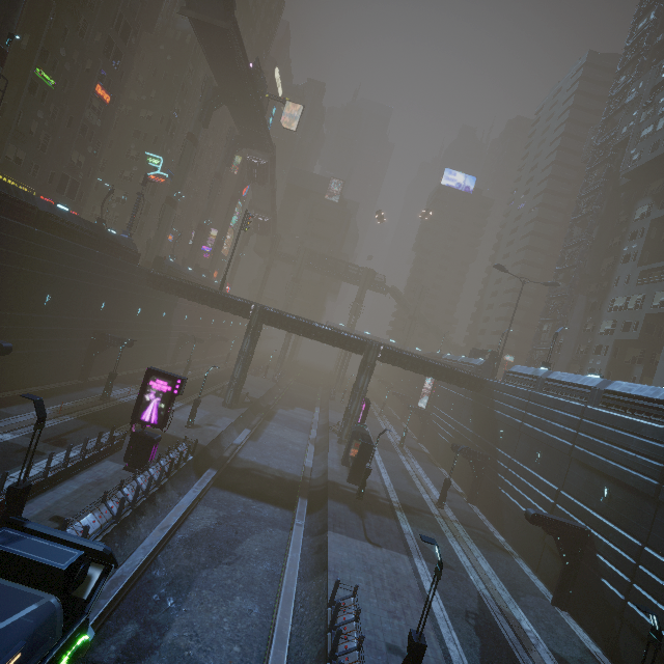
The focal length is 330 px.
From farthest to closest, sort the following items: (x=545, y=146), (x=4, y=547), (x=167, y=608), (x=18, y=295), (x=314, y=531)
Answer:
(x=545, y=146) > (x=18, y=295) > (x=314, y=531) > (x=167, y=608) > (x=4, y=547)

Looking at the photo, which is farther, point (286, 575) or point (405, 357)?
point (405, 357)

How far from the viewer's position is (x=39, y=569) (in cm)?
697

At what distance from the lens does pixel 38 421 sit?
12016 millimetres

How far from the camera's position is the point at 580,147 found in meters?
66.8

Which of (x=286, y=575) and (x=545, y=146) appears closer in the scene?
(x=286, y=575)

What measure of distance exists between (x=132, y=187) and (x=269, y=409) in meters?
36.2

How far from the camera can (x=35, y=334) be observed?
25078 mm

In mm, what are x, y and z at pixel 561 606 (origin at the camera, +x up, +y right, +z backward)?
(-16053, 13444, -19422)

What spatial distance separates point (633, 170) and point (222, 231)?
206 ft

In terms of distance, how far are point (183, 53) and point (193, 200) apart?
22.4m

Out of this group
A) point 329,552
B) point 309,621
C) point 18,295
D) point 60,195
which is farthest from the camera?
point 60,195

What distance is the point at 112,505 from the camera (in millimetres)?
15352

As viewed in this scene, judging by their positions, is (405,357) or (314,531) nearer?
(314,531)

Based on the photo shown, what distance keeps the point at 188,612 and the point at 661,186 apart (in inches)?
2357

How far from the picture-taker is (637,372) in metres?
36.9

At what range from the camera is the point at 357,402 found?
39469mm

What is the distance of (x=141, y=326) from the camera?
127 ft

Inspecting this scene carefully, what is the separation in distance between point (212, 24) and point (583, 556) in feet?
178

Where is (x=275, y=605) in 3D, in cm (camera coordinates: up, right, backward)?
(-1215, -251, -1475)

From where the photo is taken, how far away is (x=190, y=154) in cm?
4534

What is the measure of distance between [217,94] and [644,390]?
54761 mm

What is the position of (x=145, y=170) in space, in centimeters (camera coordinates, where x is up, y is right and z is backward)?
(2252, -2600, -4634)
